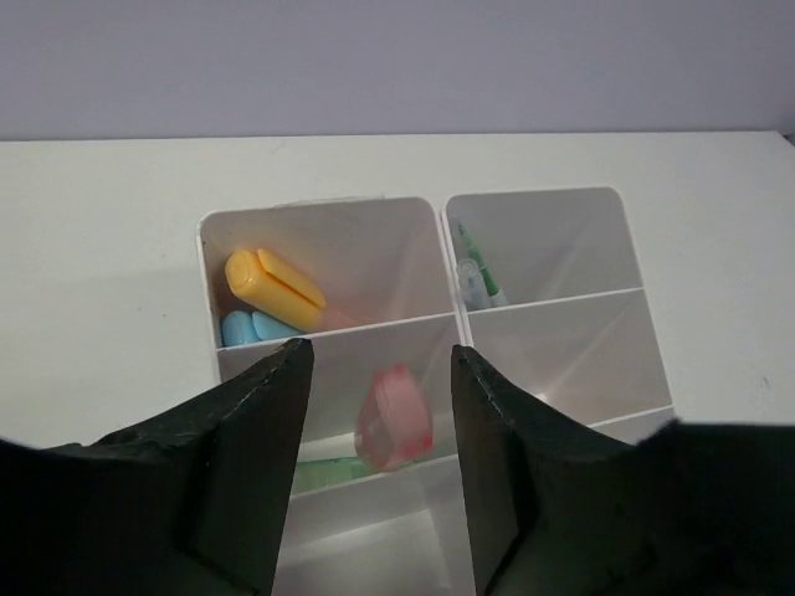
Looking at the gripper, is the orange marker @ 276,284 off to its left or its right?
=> left
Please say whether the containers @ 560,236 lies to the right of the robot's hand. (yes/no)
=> yes
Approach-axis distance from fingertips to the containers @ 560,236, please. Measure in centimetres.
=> approx. 10.2 cm
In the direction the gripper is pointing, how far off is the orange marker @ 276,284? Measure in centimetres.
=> approx. 4.7 cm
